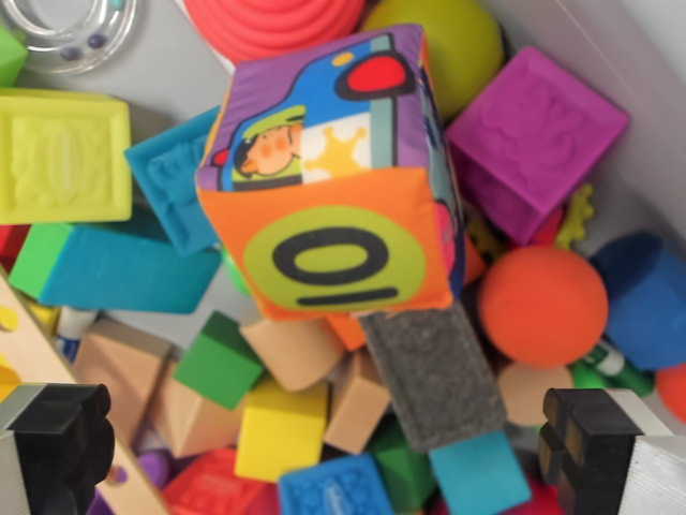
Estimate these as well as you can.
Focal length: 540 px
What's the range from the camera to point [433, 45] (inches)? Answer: Depth: 8.8 in.
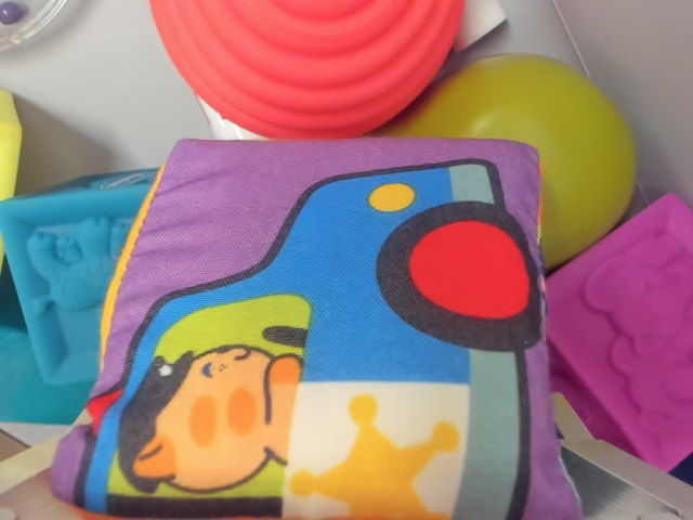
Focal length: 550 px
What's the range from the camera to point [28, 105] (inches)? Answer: Depth: 7.6 in.
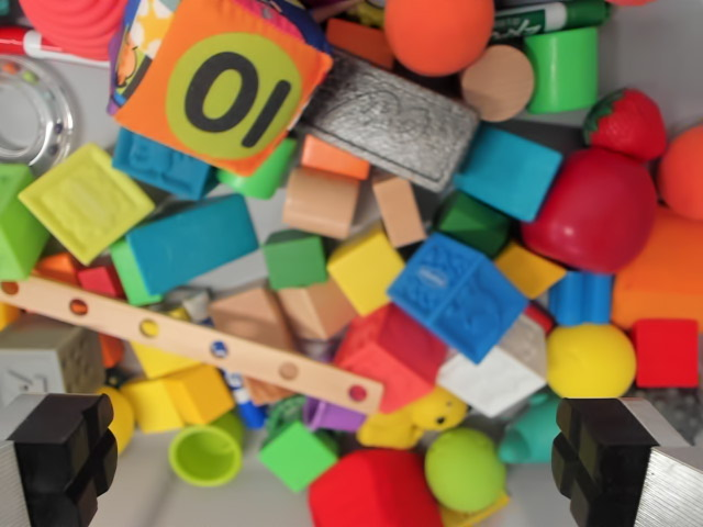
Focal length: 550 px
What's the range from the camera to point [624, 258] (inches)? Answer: Depth: 13.3 in.
